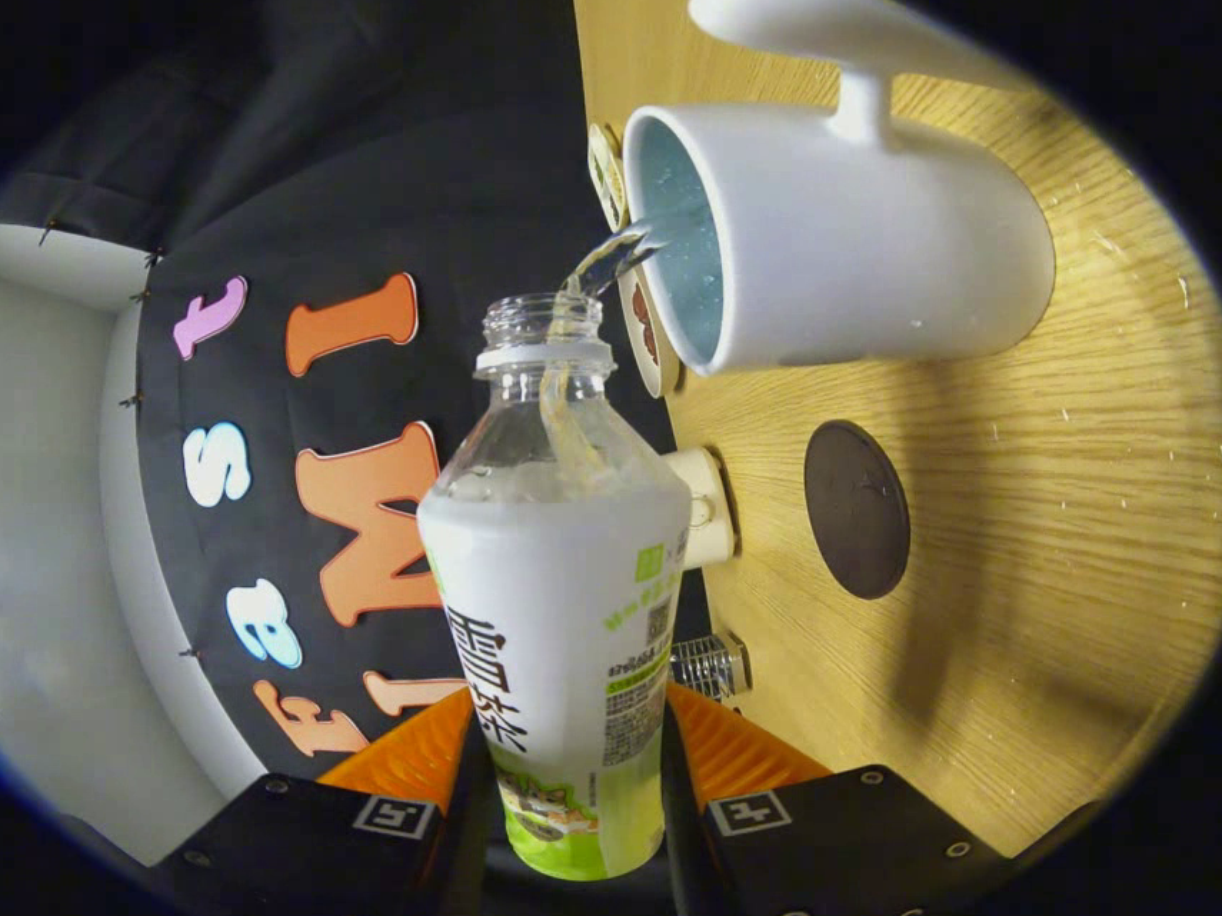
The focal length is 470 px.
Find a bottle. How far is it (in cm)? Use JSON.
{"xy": [553, 513], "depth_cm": 7.9}
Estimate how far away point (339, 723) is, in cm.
80.6
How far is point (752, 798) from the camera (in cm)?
6.6
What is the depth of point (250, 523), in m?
0.78
